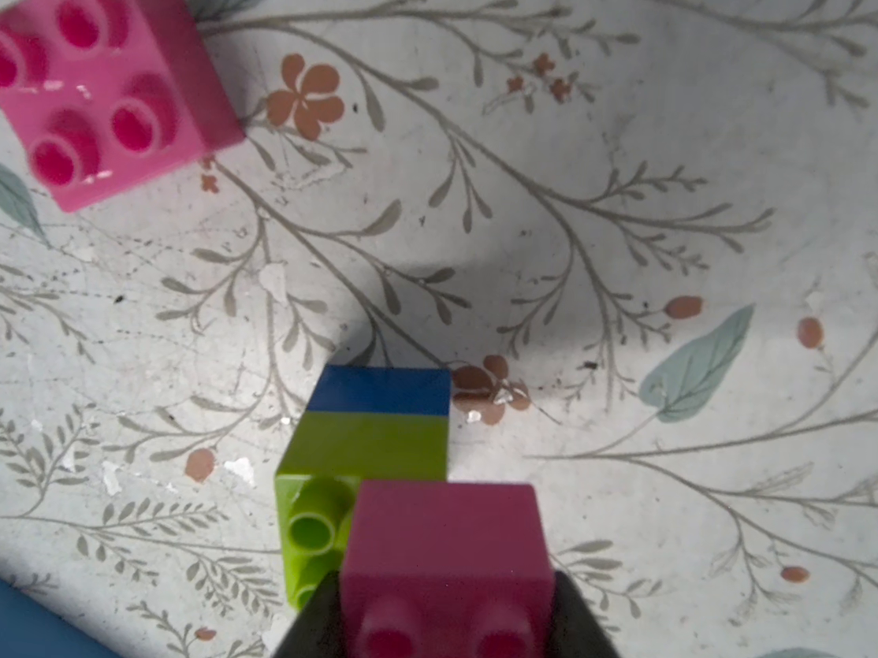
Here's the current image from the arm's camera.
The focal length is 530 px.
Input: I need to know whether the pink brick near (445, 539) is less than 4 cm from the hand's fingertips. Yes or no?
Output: Yes
